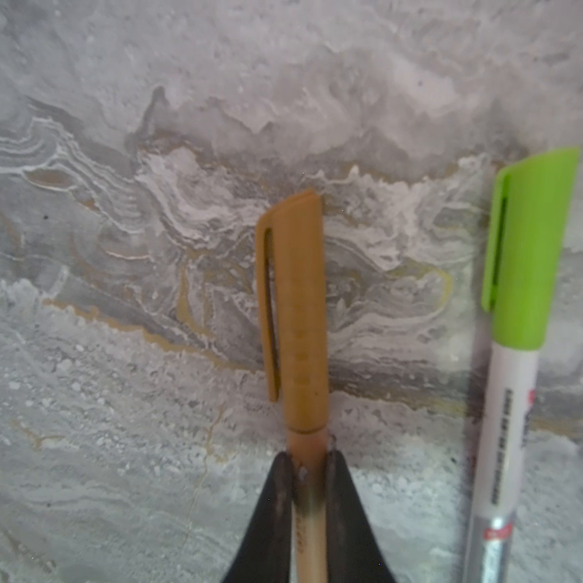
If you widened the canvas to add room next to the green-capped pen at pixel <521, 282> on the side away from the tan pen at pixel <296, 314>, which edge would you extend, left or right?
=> Right.
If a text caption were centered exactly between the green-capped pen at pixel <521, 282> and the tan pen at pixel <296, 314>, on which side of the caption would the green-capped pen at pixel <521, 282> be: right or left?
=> Right.
